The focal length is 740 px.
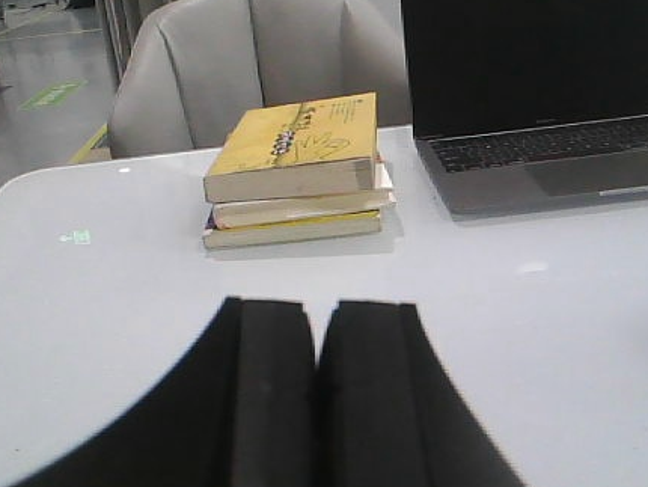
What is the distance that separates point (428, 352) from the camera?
0.10 m

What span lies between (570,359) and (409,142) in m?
0.44

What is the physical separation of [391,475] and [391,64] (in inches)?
41.53

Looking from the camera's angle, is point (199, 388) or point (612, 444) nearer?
point (199, 388)

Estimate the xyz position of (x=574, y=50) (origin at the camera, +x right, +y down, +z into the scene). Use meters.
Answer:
(0.273, -0.210, 0.796)

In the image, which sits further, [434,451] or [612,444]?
[612,444]

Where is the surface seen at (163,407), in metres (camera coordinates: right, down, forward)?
(-0.018, 0.019, 0.087)

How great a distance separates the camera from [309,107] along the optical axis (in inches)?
30.76

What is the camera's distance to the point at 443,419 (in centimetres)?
8.8

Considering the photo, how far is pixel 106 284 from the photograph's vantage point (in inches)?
23.78

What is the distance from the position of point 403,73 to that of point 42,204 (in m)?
0.55

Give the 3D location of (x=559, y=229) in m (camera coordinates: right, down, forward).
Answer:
(0.189, -0.011, 0.595)

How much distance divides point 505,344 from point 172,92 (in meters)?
0.79

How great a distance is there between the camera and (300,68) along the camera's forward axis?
114.5 centimetres

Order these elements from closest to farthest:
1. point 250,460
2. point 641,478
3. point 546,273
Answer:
1. point 250,460
2. point 641,478
3. point 546,273

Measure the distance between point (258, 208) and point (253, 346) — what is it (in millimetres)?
529

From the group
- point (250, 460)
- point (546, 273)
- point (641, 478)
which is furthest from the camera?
point (546, 273)

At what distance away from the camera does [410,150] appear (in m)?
0.82

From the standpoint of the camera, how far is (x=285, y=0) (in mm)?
1140

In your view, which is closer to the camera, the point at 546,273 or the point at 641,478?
the point at 641,478

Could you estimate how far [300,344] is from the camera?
0.10 m

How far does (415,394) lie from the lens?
0.09 metres

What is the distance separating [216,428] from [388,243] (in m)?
0.53
